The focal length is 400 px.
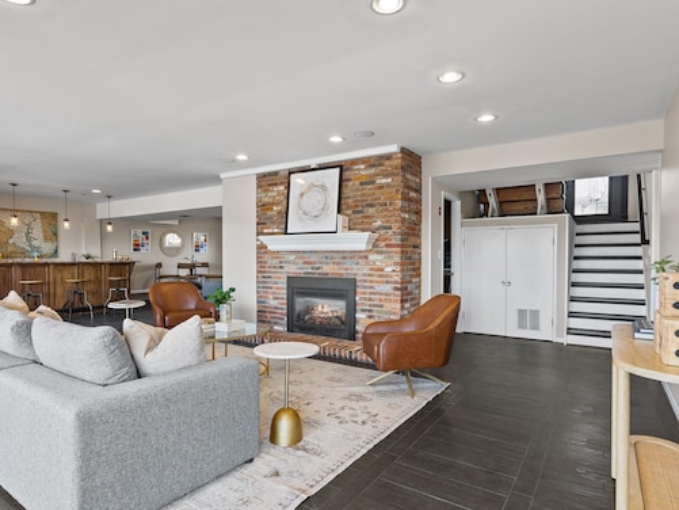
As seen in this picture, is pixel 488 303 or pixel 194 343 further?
pixel 488 303

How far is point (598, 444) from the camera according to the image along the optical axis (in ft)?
8.63

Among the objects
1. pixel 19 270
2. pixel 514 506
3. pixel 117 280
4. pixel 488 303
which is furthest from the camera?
pixel 117 280

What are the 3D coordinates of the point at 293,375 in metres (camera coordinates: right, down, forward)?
(-0.47, 1.21, 4.04)

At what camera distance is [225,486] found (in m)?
2.11

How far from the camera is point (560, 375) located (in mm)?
4085

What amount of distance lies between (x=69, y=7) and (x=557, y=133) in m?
4.26

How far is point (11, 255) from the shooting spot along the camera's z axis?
28.2ft

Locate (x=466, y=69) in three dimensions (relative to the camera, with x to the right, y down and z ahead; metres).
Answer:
(0.89, -1.29, 2.81)

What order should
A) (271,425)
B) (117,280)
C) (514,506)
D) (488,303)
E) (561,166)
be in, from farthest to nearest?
(117,280)
(488,303)
(561,166)
(271,425)
(514,506)

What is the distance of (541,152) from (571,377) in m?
2.37

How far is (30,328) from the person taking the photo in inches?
92.8

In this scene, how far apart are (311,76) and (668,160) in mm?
3194

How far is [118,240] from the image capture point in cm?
1050

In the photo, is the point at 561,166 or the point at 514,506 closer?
the point at 514,506

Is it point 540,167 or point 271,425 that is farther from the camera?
point 540,167

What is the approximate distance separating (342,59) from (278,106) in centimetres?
101

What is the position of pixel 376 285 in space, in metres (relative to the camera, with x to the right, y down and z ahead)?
(0.45, 0.37, 4.92)

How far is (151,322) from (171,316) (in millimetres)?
2739

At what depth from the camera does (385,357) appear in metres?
3.41

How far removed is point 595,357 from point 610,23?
3840 millimetres

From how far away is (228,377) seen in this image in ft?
7.16

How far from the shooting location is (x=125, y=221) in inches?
417
